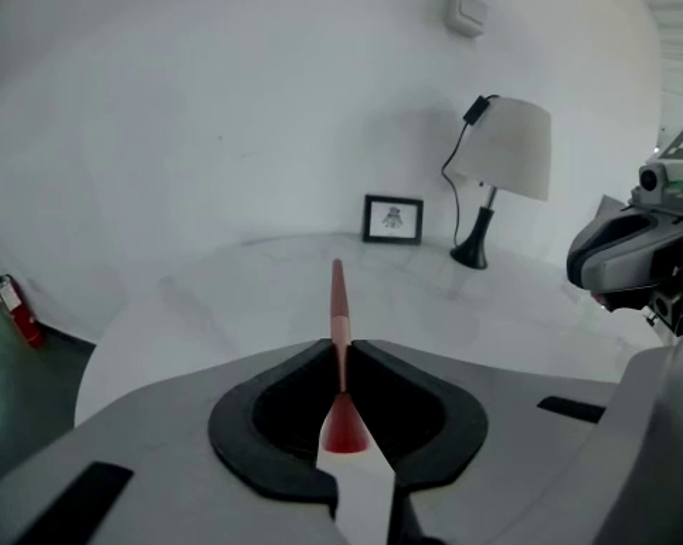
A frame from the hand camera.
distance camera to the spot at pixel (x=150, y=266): 52.0 centimetres.
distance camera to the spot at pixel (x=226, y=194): 44.0 centimetres.
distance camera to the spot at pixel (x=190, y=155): 37.6 centimetres.
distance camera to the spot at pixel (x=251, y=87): 31.7 centimetres.
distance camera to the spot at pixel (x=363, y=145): 41.7 centimetres.
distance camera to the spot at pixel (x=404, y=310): 33.6 centimetres.
